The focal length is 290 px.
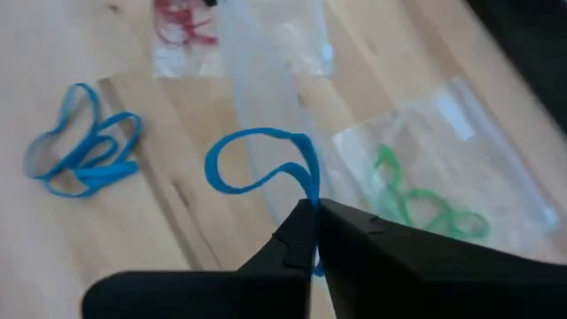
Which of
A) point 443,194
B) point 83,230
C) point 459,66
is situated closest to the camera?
point 83,230

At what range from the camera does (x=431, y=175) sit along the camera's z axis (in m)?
0.25

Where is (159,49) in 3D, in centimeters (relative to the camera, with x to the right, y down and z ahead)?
(-10.6, -9.5, 24.1)

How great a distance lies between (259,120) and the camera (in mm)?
239

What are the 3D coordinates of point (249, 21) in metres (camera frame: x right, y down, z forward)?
(-0.032, -0.127, 0.260)

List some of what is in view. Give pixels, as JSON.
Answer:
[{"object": "blue rubber band", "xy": [257, 159]}]

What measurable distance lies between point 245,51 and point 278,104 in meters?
0.06

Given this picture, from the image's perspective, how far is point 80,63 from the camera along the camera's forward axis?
0.751ft

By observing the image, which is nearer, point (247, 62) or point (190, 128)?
point (190, 128)

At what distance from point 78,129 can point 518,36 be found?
40.5cm

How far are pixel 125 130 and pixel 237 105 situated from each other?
90 millimetres

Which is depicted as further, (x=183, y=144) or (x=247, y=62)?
(x=247, y=62)

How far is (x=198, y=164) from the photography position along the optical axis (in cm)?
22.4

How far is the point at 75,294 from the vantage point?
193 millimetres

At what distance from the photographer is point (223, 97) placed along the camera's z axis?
24.0 centimetres

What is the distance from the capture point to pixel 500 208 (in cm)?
24.8

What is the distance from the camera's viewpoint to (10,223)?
0.20 metres

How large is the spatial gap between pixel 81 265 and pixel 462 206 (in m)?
0.30
